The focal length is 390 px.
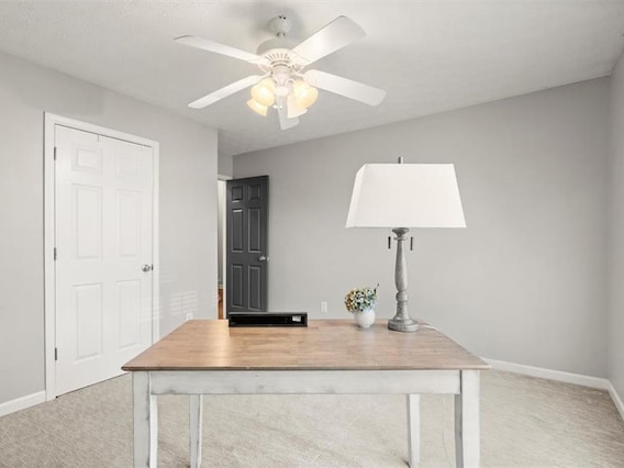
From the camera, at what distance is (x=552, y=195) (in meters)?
3.26

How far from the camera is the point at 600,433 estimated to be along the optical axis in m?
2.33

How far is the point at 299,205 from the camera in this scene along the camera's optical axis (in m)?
4.86

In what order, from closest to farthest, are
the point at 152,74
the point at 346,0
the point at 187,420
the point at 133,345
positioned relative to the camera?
the point at 346,0 < the point at 187,420 < the point at 152,74 < the point at 133,345

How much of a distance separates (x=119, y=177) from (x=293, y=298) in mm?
2491

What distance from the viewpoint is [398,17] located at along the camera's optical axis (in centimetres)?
218

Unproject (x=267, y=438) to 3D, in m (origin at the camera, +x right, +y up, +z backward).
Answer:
(-0.25, -1.16, -2.22)

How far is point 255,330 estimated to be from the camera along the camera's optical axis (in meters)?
1.69

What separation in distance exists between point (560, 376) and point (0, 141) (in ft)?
14.6

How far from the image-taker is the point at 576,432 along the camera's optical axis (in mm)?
2338

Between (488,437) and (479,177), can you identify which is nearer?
(488,437)

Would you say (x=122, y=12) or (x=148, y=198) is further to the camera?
(x=148, y=198)

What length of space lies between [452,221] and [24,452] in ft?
8.13

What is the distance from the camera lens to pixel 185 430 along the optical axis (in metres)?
2.32

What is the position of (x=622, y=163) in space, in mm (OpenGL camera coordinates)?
(2011, 459, -2603)

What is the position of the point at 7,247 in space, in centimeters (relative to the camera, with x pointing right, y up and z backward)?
(-203, -9, -255)

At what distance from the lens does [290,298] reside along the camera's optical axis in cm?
492

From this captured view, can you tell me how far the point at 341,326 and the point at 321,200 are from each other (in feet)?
9.93

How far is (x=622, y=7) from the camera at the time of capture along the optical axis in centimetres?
215

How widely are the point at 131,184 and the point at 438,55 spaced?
2658mm

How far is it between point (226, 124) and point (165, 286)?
1773 mm

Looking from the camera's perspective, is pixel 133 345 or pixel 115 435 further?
pixel 133 345

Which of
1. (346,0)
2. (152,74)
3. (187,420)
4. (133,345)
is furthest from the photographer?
(133,345)
